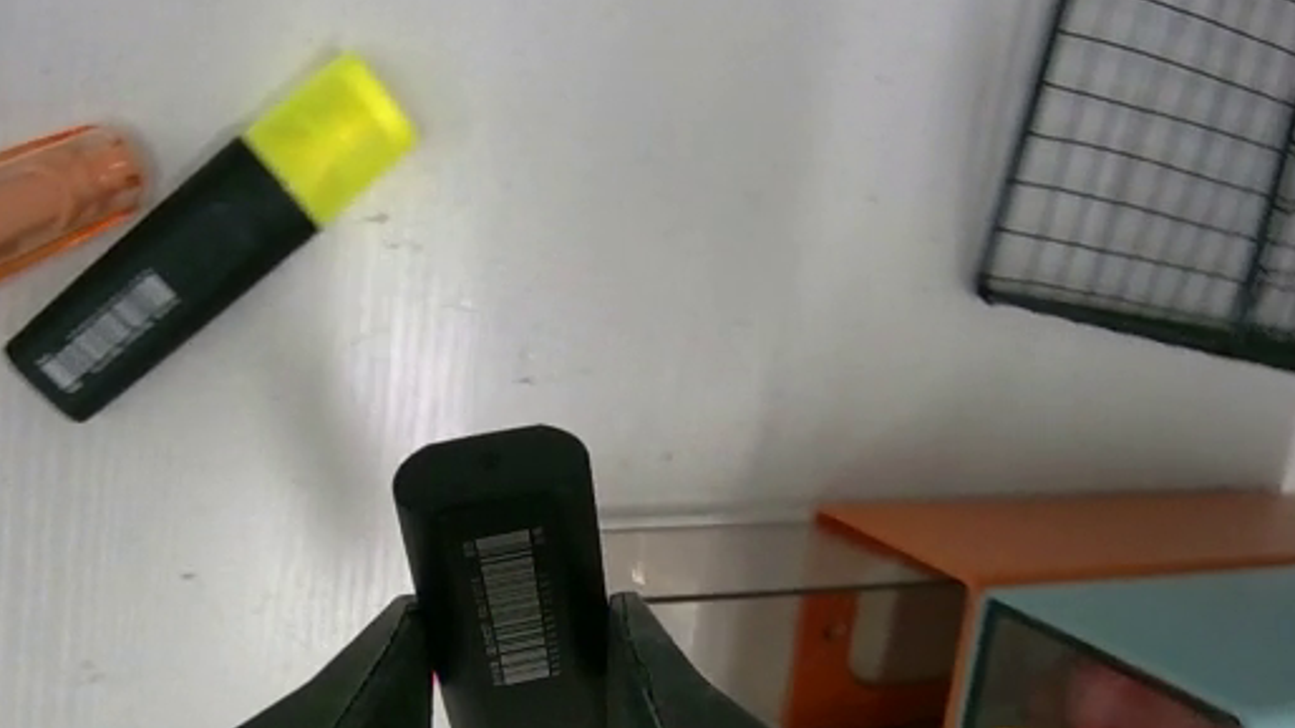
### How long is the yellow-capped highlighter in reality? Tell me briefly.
About 103 mm.

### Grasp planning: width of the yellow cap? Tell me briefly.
31 mm

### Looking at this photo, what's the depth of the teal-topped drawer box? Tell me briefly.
About 202 mm.

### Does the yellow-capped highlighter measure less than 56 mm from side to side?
yes

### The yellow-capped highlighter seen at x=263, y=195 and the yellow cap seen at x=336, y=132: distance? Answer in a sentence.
That's roughly 22 mm.

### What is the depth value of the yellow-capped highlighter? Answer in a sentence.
It's 223 mm away.

